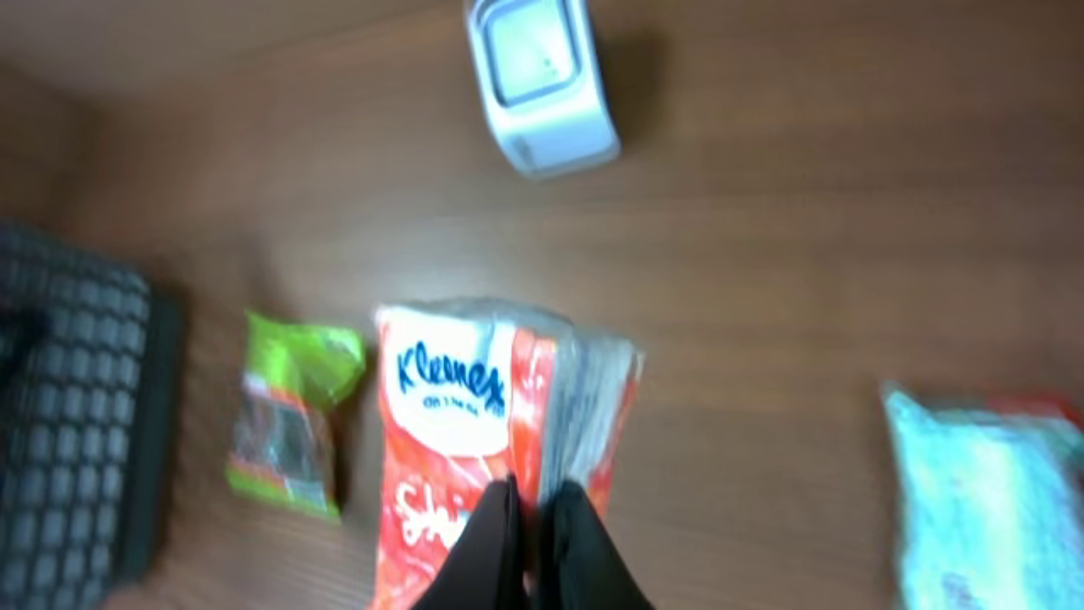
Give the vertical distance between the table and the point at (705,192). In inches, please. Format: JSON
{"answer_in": 0.0}
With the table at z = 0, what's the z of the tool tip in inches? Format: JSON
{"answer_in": 11.8}
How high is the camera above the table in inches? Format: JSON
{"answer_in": 15.5}
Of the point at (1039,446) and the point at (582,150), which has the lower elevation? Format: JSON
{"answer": "point at (582,150)"}
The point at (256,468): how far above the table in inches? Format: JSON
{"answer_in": 1.0}
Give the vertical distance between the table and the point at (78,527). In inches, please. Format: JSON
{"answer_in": 2.9}
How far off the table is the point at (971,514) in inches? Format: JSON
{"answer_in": 1.2}
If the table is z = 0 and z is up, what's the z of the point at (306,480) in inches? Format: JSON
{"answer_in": 1.0}
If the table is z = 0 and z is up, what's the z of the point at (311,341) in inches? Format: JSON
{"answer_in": 1.3}
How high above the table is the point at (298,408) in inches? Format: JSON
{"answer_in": 1.5}
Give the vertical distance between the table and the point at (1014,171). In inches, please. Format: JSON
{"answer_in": 0.0}
